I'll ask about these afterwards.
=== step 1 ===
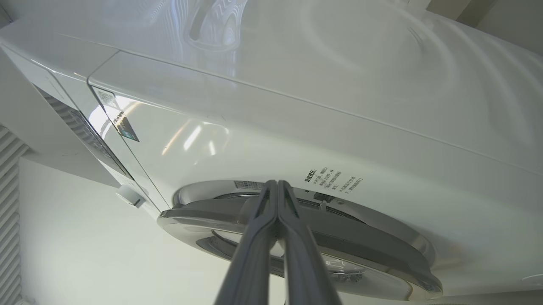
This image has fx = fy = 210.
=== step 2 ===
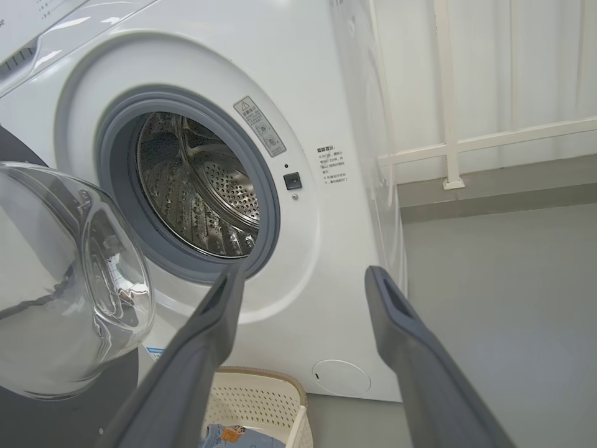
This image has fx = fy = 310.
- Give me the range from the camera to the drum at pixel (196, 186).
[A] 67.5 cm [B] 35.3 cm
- A
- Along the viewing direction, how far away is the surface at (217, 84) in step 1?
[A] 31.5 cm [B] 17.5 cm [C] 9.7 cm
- B
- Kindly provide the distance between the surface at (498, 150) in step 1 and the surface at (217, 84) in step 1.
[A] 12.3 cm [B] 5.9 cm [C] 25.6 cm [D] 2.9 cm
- C
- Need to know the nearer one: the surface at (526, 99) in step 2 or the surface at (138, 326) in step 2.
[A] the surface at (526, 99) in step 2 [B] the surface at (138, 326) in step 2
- B
